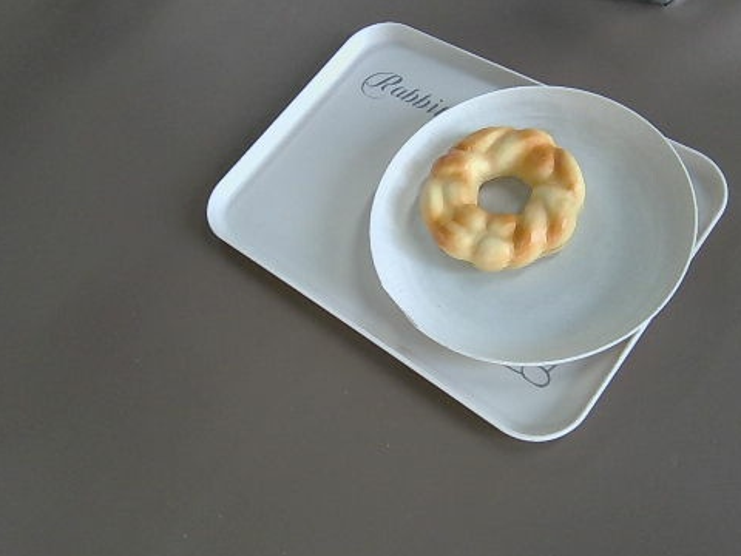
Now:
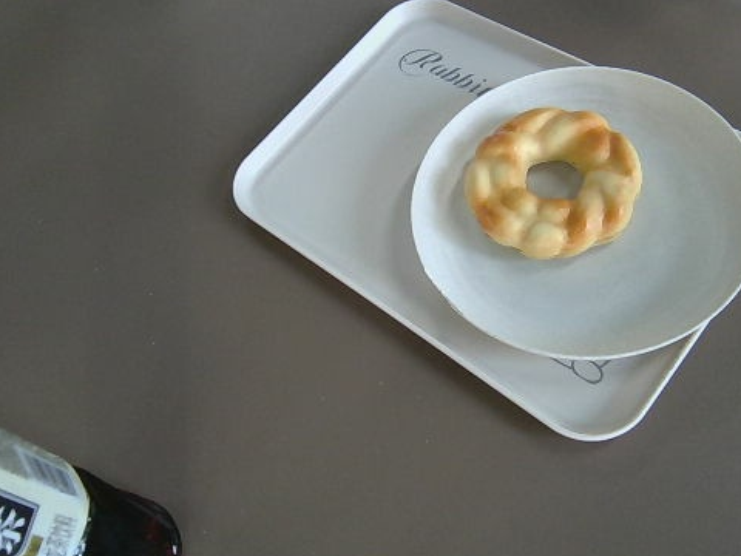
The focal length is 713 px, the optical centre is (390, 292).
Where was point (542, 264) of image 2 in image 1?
[493, 276]
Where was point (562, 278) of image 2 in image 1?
[512, 288]
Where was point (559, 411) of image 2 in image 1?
[509, 414]
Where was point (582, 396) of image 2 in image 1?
[531, 399]
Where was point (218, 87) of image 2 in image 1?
[193, 115]
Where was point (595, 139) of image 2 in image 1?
[540, 156]
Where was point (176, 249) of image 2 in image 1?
[156, 272]
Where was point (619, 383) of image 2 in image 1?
[566, 386]
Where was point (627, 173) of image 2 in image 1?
[569, 188]
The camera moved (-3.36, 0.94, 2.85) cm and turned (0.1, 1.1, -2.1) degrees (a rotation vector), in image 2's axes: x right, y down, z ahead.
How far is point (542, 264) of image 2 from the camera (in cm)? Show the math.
In image 1: (493, 276)
Lens distortion: small
Without the rotation = (493, 276) rotated by (-0.1, -1.1, 2.1) degrees = (480, 281)
Parallax in x = 480 - 542 = -62 px
Pixels from centre = 480 - 390 = 90 px
Depth = (focal length * move right - pixels from centre * move ahead) / parallax = (713 * (-3.36) - 90 * 2.85) / (-62) = (-2395.68 - 256.5) / (-62) = -2652.18 / (-62) = 42.8 cm
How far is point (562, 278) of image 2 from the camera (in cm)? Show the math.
In image 1: (512, 288)
Lens distortion: small
Without the rotation = (512, 288) rotated by (-0.1, -1.1, 2.1) degrees = (498, 293)
Parallax in x = 498 - 562 = -64 px
Pixels from centre = 498 - 390 = 108 px
Depth = (focal length * move right - pixels from centre * move ahead) / parallax = (713 * (-3.36) - 108 * 2.85) / (-64) = (-2395.68 - 307.8) / (-64) = -2703.48 / (-64) = 42.2 cm
